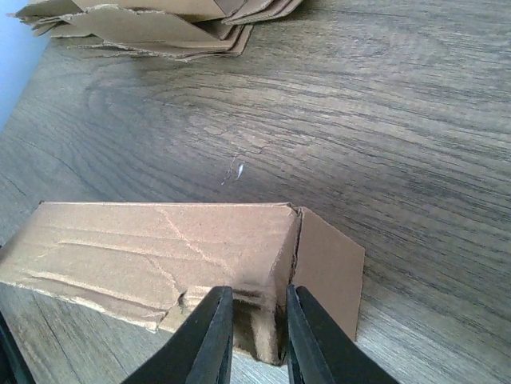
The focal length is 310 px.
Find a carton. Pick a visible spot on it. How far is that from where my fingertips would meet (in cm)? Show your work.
Where the fingertips would meet: pixel (259, 304), depth ≈ 9.5 cm
Carton: pixel (140, 264), depth ≈ 12.4 cm
Forward = object depth - fingertip depth = 12.4 - 9.5 = 2.9 cm
Right of the fingertips ≈ -4.7 cm
Down from the fingertips ≈ -0.6 cm
Distance = √(forward² + right² + down²) = √(2.9² + (-4.7)² + (-0.6)²) = 5.6 cm
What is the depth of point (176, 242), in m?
0.121
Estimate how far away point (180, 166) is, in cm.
27.5
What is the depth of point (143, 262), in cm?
12.4
